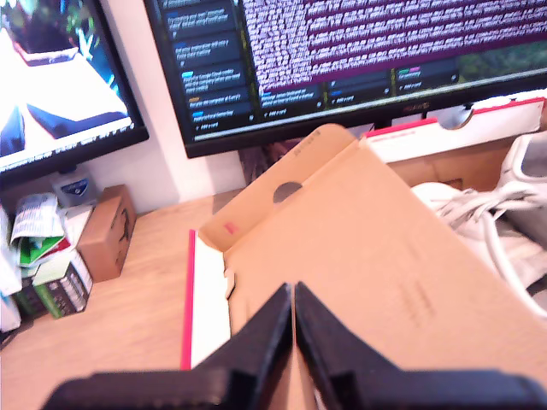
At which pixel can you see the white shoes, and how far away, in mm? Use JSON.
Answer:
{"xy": [491, 218], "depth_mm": 282}

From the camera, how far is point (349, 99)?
44.9 centimetres

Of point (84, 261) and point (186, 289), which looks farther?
point (84, 261)

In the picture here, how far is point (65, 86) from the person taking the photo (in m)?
0.429

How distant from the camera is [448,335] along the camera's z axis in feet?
0.664

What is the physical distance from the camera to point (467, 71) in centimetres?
44.9

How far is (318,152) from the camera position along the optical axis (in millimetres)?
428

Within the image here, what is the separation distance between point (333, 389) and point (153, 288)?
0.401 m

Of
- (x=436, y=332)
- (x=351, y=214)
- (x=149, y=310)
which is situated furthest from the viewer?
(x=149, y=310)

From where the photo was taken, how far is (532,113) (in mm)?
427

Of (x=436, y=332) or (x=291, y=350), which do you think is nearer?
(x=291, y=350)

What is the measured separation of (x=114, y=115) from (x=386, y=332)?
40.4 centimetres

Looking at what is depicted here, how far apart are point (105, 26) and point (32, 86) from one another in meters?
0.105

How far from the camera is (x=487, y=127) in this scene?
0.430 m

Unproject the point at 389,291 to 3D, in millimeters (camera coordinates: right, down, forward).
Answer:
(68, 51, 249)

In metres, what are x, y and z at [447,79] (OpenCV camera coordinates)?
(0.190, -0.155, 0.450)

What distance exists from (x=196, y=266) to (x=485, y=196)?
272 millimetres

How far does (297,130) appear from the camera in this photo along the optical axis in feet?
1.506
